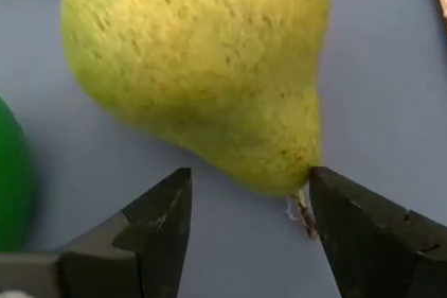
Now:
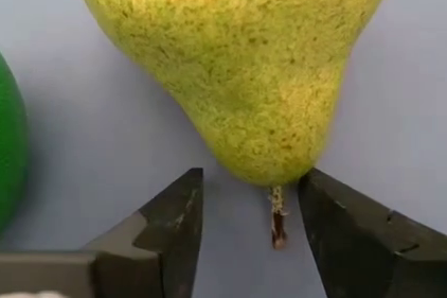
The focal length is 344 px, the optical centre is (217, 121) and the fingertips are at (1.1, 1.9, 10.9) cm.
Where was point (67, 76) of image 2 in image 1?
[61, 110]
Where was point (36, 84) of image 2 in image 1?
[35, 120]
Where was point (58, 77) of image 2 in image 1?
[54, 112]
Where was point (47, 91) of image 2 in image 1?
[44, 124]
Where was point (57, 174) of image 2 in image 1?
[60, 191]
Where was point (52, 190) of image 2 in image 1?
[57, 204]
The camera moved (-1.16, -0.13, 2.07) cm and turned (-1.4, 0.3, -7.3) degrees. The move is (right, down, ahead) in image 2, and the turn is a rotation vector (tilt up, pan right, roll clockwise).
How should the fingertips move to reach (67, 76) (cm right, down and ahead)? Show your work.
Match in image 1: (61, 110)
Lens distortion: small
Corrected for the turn = (61, 110) rotated by (1.4, -0.3, 7.3) degrees = (62, 82)
Parallax in y = 82 − 76 = 6 px, too small to triangulate
Depth ≈ 12.4 cm
Right of the camera = (x − centre x) × depth ÷ focal length = (67 − 217) × 12.4 ÷ 344 = -5.4 cm
Down from the camera = (y − centre y) × depth ÷ focal length = (76 − 121) × 12.4 ÷ 344 = -1.6 cm
Offset = (right, down, depth) − fingertips = (-5.4, -1.6, 12.4) − (1.1, 1.9, 10.9) = (-6.5, -3.5, 1.5) cm
Between the fingers? no
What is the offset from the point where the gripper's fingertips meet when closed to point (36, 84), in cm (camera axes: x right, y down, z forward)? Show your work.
Match in image 1: (35, 120)
Lens distortion: small
Corrected for the turn = (35, 120) rotated by (1.4, -0.3, 7.3) degrees = (35, 88)
Parallax in y = 88 − 84 = 4 px, too small to triangulate
Depth ≈ 12.3 cm
Right of the camera = (x − centre x) × depth ÷ focal length = (36 − 217) × 12.3 ÷ 344 = -6.5 cm
Down from the camera = (y − centre y) × depth ÷ focal length = (84 − 121) × 12.3 ÷ 344 = -1.3 cm
Offset = (right, down, depth) − fingertips = (-6.5, -1.3, 12.3) − (1.1, 1.9, 10.9) = (-7.6, -3.2, 1.4) cm
Between the fingers? no
